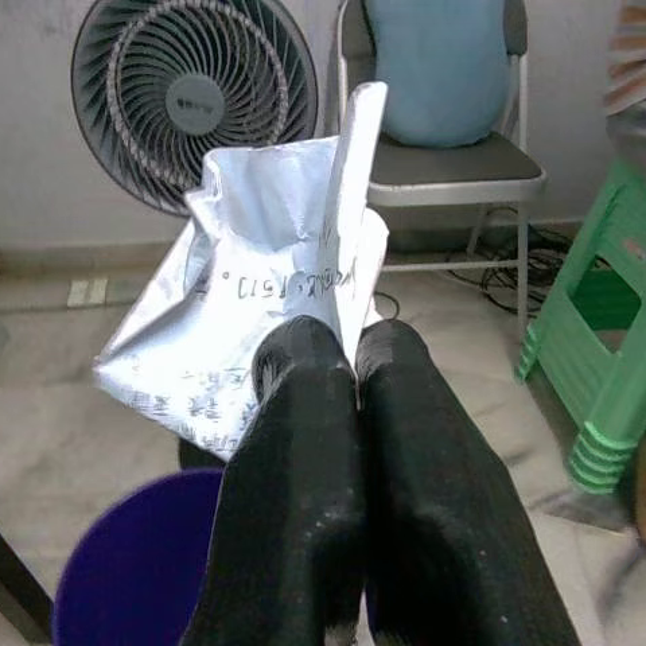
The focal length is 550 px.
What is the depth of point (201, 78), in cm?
55.9
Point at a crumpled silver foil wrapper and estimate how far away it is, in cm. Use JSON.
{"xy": [265, 310], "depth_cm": 12.9}
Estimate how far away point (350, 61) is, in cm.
119.6
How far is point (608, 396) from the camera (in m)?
0.860
